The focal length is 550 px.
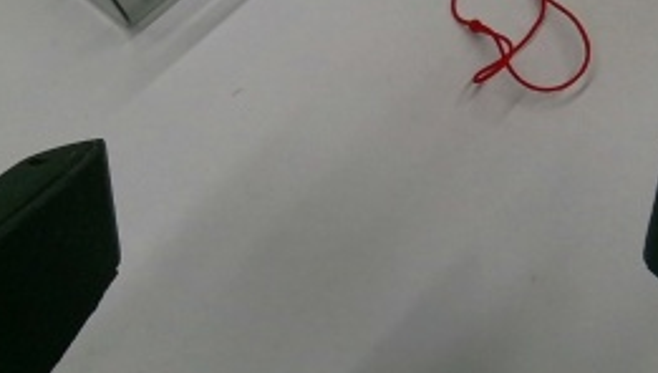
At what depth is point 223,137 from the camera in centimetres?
18.9

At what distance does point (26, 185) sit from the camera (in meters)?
0.076

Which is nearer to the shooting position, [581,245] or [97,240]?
[97,240]

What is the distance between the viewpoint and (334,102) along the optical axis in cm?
18.8

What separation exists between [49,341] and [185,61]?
147 millimetres

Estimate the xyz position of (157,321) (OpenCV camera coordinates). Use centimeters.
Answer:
(-5.1, 4.0, 16.5)

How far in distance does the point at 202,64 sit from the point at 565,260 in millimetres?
142

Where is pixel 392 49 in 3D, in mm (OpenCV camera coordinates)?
(23, -50, 194)

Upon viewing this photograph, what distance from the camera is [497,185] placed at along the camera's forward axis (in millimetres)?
166

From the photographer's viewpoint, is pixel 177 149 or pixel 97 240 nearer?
pixel 97 240

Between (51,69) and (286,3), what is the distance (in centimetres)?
9.7

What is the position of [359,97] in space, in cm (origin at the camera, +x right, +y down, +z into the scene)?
(1.0, -3.1, 18.7)

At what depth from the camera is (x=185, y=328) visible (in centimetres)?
16.3

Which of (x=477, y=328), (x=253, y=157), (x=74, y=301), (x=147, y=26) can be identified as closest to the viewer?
(x=74, y=301)

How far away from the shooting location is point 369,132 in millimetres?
181

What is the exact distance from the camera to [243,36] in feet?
0.679

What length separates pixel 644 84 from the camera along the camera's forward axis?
172 mm

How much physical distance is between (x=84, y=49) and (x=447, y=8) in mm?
144

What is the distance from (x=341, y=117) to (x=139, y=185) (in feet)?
0.236

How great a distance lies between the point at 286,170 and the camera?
0.589 ft

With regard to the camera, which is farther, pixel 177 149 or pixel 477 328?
pixel 177 149

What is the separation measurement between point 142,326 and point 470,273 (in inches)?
3.82

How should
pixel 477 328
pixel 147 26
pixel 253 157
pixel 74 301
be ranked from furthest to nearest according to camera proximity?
pixel 147 26 > pixel 253 157 > pixel 477 328 > pixel 74 301
